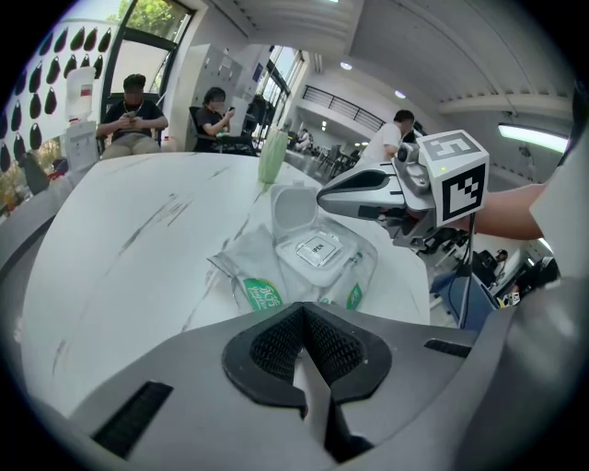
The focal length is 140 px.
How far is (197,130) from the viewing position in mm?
1148

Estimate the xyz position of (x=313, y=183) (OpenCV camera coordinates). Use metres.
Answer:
(0.061, -0.196, 0.514)

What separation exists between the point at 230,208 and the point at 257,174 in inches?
8.13

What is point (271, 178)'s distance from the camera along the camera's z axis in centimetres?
32.6

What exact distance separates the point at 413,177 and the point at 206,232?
242mm

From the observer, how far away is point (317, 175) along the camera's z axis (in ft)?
10.649

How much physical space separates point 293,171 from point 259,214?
40.7 centimetres

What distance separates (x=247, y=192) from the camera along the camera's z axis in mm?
261

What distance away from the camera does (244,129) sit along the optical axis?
305.3 centimetres

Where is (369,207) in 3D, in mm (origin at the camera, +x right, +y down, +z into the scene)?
(82, -31, 147)

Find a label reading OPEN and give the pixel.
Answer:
(317, 248)

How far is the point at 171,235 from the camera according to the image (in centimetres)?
12.4

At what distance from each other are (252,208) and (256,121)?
165.65 inches

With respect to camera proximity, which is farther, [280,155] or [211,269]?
[280,155]

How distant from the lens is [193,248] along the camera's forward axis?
0.412ft

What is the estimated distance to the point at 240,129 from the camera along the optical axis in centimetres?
237.8

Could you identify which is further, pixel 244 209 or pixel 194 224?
pixel 244 209
